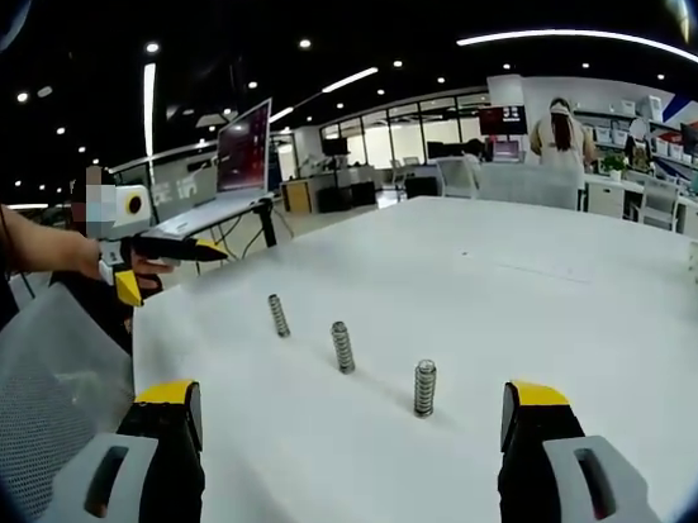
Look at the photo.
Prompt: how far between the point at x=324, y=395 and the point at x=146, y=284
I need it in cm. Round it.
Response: About 28 centimetres, straight-line.

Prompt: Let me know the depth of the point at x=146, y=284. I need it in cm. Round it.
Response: I'd say 29 centimetres.

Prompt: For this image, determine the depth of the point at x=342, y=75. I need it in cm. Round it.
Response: I'd estimate 434 centimetres.

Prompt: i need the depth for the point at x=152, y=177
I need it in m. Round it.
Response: It's about 4.49 metres away.

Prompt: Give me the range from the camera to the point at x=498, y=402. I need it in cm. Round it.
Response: It's 18 centimetres away.

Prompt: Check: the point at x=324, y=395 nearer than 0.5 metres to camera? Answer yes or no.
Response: yes

